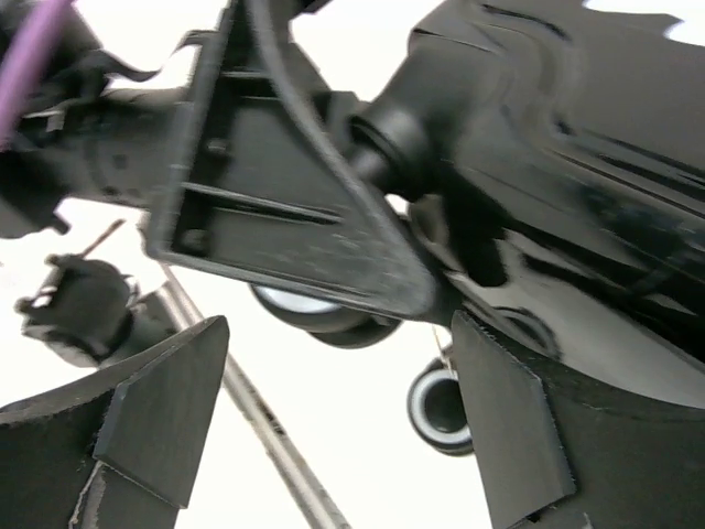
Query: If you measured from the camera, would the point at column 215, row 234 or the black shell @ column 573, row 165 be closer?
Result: the black shell @ column 573, row 165
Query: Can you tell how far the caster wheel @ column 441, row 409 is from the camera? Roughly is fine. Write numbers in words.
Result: three hundred thirteen millimetres
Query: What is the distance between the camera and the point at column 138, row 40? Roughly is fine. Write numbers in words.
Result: five hundred seventy-nine millimetres
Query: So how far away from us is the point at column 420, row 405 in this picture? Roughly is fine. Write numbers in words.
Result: three hundred twenty-two millimetres
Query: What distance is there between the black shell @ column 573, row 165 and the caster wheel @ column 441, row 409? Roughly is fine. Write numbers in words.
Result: two hundred forty-three millimetres
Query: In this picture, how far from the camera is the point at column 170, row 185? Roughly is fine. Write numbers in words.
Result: one hundred twenty-eight millimetres
